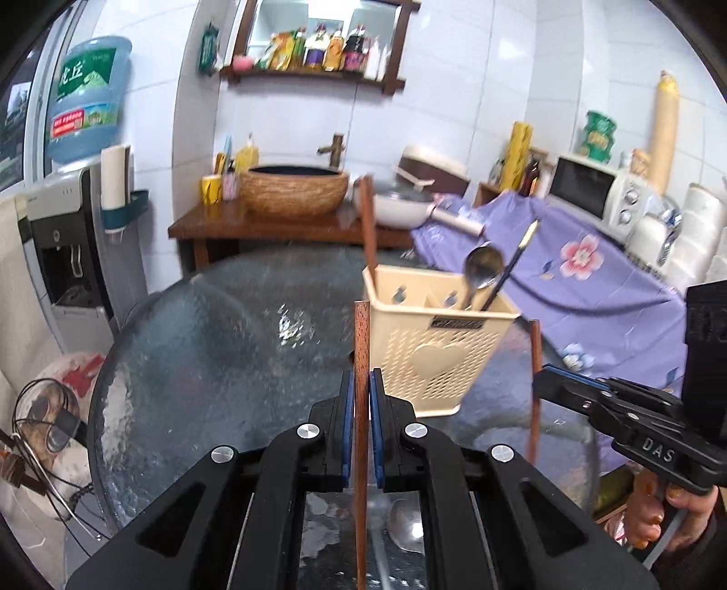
What depth does the camera see point 462,361 at, in inches?
approximately 10.1 inches

Seen from the camera, which is farther off, point 569,389 or point 501,307?
point 501,307

Please identify which of point 253,179 and point 316,496 is nearest the camera.
point 316,496

